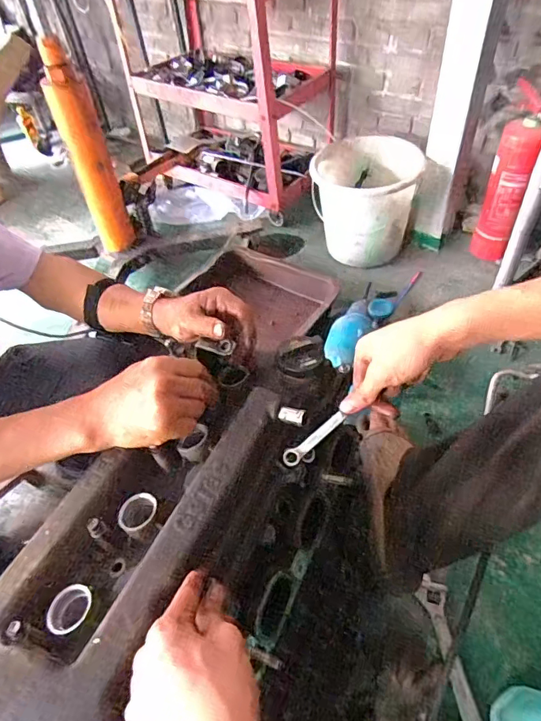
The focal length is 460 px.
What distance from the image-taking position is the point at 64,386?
859 millimetres

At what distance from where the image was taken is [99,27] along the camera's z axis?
6.618 feet

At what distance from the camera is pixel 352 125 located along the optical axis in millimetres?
1707

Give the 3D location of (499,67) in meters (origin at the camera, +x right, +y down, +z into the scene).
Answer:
(0.686, -0.880, 1.383)

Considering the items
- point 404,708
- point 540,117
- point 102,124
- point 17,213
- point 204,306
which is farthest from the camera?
point 102,124

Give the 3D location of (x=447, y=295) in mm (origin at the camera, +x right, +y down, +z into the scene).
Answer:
(570, -209, 1482)

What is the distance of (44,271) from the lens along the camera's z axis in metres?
0.638

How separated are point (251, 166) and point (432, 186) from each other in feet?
2.318

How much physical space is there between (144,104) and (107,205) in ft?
3.644

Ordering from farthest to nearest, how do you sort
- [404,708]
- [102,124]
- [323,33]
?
1. [102,124]
2. [323,33]
3. [404,708]

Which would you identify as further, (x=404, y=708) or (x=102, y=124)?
(x=102, y=124)

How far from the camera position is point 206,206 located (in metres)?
1.865

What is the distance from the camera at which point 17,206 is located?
6.404ft

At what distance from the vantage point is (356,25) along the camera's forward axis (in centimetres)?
152.3

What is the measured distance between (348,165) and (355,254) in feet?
0.966

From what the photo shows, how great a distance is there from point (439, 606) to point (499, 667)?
4.99 inches

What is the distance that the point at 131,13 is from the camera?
159.6 centimetres

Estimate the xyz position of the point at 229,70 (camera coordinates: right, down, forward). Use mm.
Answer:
(-142, -1013, 1612)

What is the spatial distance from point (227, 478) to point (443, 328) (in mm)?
230

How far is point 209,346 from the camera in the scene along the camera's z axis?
490 mm

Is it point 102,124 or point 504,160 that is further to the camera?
point 102,124

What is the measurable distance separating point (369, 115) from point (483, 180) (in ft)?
1.560
